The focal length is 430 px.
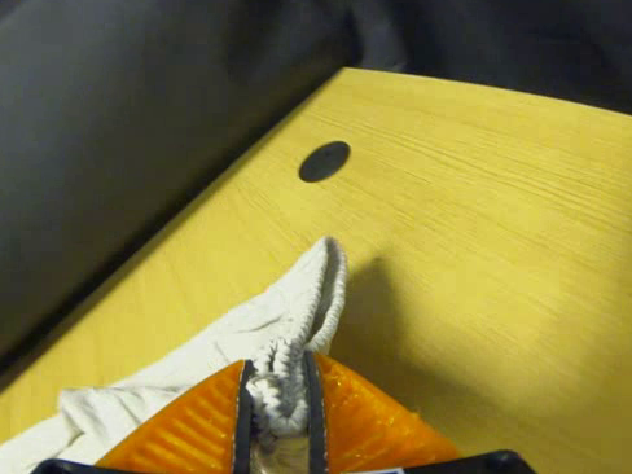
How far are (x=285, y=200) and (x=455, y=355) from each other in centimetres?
23.0

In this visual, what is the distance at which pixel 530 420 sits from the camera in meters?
0.162

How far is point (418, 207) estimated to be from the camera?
0.291 m

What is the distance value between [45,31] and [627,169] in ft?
1.618

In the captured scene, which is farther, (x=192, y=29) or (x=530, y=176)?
(x=192, y=29)

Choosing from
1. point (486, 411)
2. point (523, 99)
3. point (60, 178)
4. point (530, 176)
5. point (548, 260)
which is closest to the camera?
point (486, 411)

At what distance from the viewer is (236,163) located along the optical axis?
1.556 feet

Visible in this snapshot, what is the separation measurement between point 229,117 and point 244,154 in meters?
0.059

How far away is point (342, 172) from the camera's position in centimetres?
36.2

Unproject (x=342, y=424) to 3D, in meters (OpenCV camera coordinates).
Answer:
(0.008, 0.055, 0.099)

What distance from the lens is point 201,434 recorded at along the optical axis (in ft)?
0.302

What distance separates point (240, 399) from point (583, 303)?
17.6 centimetres

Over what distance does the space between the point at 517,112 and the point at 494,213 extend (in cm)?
11.4

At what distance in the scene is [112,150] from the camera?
37.5cm

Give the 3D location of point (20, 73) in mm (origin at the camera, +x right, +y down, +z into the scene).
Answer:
(-276, -168, 291)

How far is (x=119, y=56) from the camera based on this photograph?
1.104 ft

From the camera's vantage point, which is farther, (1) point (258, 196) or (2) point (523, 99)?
(1) point (258, 196)

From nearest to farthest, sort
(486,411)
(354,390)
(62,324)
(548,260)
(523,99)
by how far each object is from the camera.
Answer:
(354,390) < (486,411) < (548,260) < (523,99) < (62,324)

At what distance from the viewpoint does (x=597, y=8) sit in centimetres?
35.8

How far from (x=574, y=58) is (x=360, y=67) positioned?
312mm

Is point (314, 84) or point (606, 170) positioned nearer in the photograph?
point (606, 170)

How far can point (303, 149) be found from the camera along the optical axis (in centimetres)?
41.9

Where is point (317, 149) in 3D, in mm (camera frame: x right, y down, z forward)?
(3, -97, 403)
